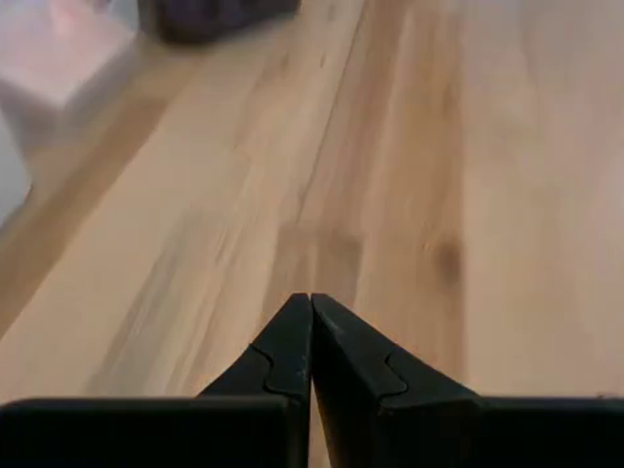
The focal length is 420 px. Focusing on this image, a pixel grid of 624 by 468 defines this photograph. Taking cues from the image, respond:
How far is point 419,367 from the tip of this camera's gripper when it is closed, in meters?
0.045

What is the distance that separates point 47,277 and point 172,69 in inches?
7.19

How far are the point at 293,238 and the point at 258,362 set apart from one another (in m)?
0.133

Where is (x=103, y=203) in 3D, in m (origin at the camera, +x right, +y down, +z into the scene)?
(-0.107, -0.016, 0.207)

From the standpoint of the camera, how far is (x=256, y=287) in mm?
180

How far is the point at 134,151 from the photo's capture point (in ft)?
0.771

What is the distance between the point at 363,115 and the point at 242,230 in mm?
119

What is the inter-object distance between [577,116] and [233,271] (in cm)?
23.7

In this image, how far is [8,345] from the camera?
0.155 m

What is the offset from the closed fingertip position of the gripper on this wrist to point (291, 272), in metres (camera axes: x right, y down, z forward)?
(-0.010, -0.003, 0.077)

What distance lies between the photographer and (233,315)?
17.1 cm

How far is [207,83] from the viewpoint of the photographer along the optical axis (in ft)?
0.935

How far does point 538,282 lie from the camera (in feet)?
0.624

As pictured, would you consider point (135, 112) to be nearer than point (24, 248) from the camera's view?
No

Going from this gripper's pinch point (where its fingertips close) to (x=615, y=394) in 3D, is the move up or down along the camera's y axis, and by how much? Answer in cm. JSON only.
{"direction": "down", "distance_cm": 3.8}

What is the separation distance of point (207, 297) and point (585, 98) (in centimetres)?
27.5

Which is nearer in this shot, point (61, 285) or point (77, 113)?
point (61, 285)

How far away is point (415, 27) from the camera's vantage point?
1.156 feet

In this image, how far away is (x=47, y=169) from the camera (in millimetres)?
222

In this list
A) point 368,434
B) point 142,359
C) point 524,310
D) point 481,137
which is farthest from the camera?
point 481,137

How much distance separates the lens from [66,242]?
0.190 m

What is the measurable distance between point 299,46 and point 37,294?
0.254 m

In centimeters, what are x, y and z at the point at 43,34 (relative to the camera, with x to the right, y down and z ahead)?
(-13.4, -10.0, 19.9)

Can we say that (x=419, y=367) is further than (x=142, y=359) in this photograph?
No

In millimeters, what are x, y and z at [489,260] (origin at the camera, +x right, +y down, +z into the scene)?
(79, 12, 196)

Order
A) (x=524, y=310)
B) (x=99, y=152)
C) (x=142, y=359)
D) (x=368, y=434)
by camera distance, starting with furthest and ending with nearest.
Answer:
(x=99, y=152)
(x=524, y=310)
(x=142, y=359)
(x=368, y=434)

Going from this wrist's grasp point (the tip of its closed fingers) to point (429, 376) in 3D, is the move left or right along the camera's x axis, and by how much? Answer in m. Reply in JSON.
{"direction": "right", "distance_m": 0.017}
